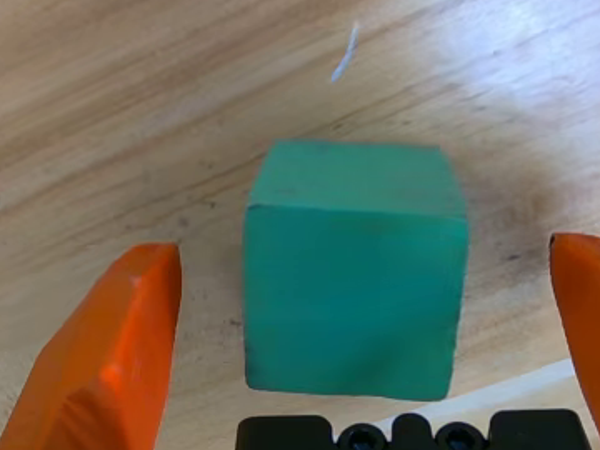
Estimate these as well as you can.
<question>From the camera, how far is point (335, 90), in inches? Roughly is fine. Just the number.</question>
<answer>6</answer>
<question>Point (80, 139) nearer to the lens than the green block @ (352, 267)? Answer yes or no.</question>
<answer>no</answer>
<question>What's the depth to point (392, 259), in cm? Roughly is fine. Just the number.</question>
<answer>12</answer>
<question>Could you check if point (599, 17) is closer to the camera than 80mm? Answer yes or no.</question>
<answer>no</answer>
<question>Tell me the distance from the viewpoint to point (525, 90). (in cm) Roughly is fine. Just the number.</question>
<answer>14</answer>
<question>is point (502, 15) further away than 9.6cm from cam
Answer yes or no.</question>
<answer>yes</answer>
